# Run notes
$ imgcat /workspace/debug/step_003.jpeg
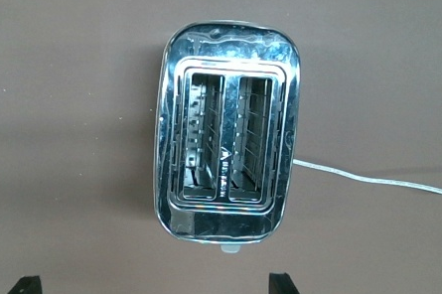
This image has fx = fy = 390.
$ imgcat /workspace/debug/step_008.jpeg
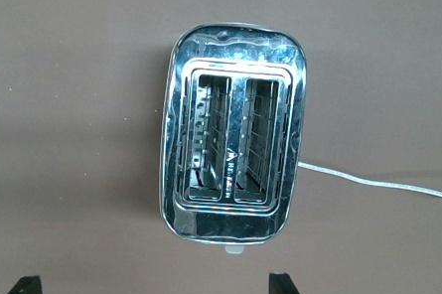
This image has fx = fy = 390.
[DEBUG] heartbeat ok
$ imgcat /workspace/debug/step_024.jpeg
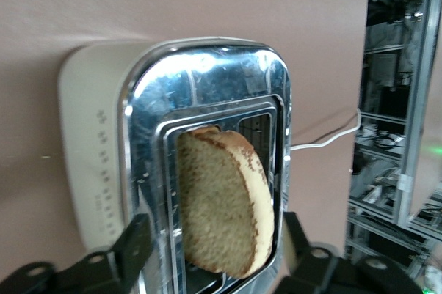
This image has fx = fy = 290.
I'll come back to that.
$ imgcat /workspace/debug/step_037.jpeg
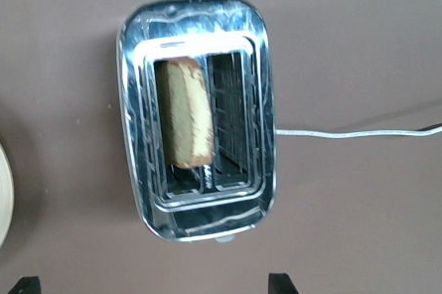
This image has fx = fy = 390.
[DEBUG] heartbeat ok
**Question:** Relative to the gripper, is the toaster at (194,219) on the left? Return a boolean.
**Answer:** false

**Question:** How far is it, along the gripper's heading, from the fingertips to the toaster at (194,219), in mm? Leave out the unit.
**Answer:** 234

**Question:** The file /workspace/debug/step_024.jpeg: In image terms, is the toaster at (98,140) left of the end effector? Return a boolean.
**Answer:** true

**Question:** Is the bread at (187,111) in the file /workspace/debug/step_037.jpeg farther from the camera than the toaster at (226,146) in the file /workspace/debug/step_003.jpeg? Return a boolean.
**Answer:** false

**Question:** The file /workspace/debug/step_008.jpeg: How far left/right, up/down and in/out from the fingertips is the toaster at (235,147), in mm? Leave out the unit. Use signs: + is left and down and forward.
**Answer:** -74, -22, 268

